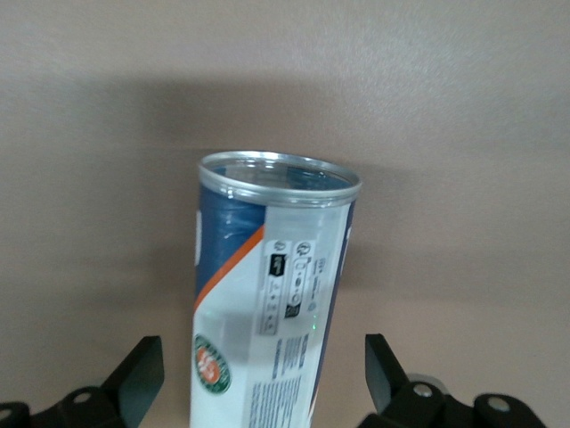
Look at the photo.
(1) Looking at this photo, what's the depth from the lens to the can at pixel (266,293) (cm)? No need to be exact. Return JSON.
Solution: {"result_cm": 15}
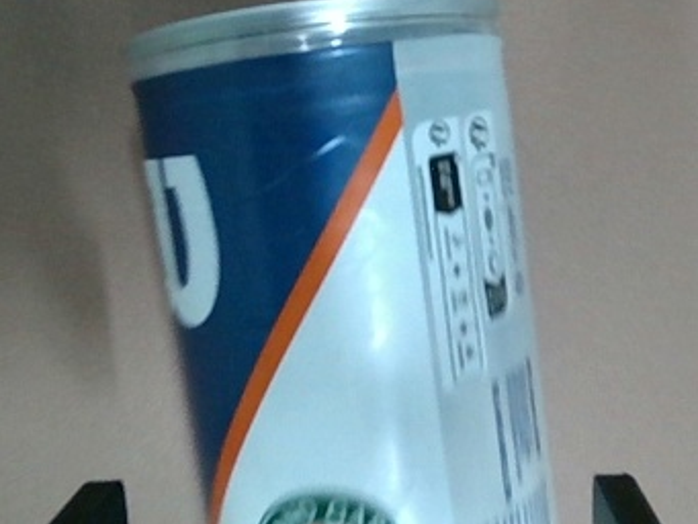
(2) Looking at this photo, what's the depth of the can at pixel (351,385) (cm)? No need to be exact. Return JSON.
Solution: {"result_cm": 14}
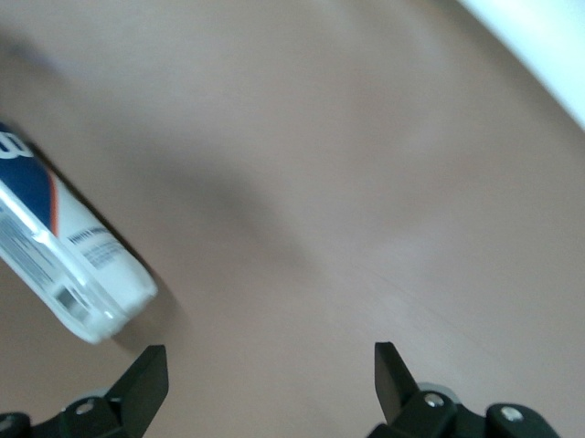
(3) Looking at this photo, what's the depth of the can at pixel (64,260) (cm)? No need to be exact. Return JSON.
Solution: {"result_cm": 28}
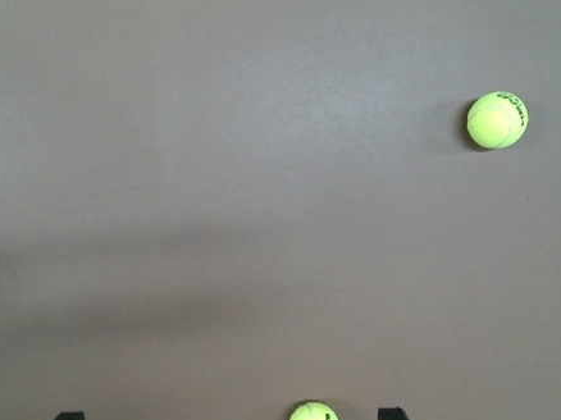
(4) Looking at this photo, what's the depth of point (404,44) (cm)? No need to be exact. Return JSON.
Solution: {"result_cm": 63}
